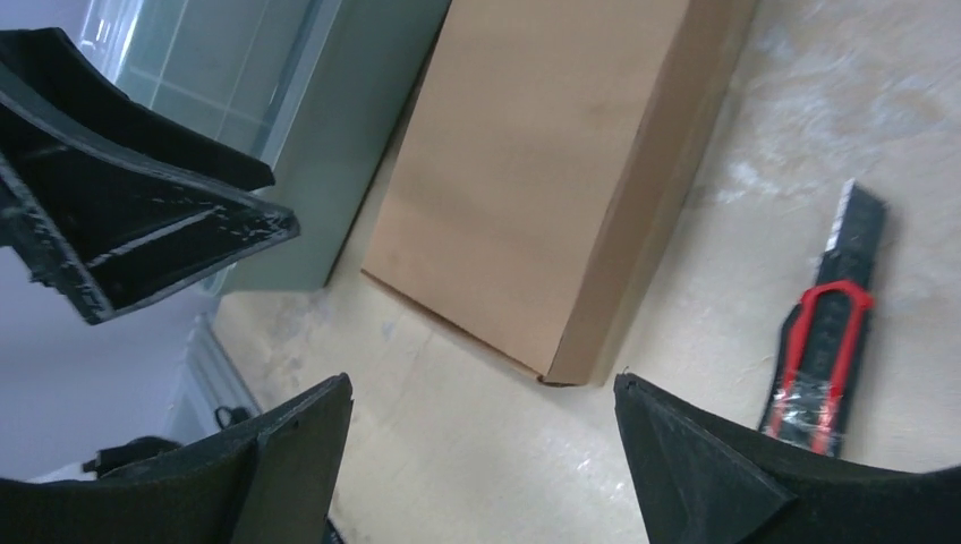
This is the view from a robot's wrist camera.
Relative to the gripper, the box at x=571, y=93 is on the right.
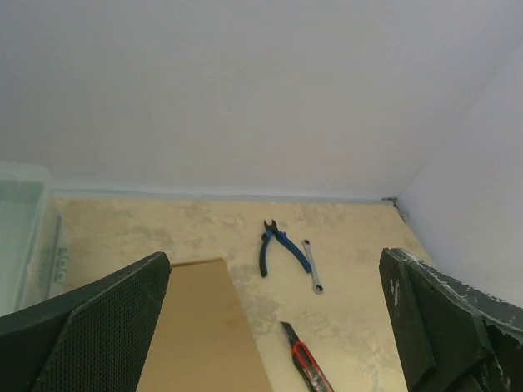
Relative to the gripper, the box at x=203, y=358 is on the left.
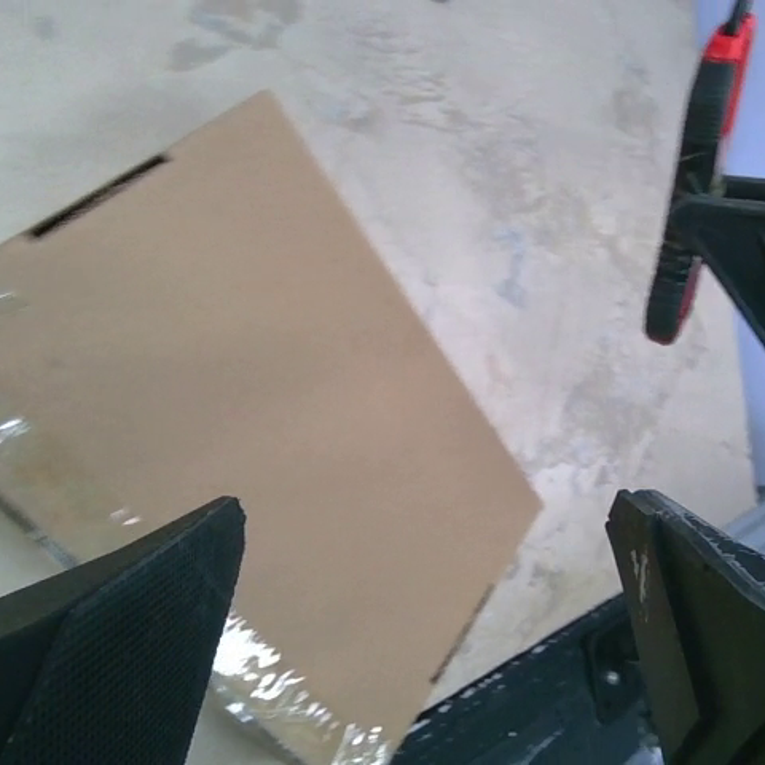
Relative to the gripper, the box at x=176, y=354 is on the left.
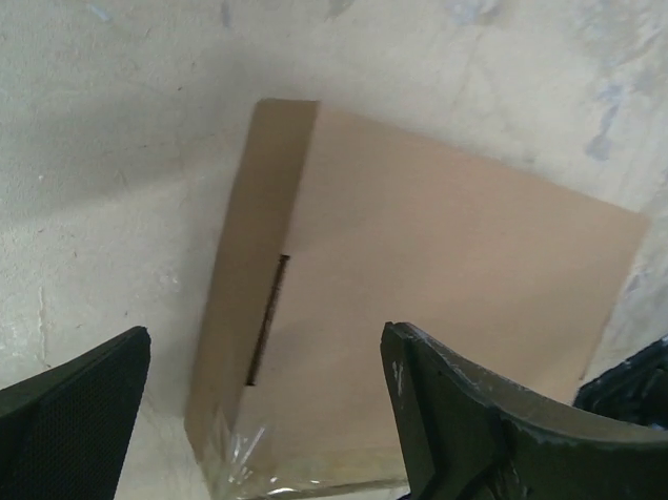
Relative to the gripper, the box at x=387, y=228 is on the right.
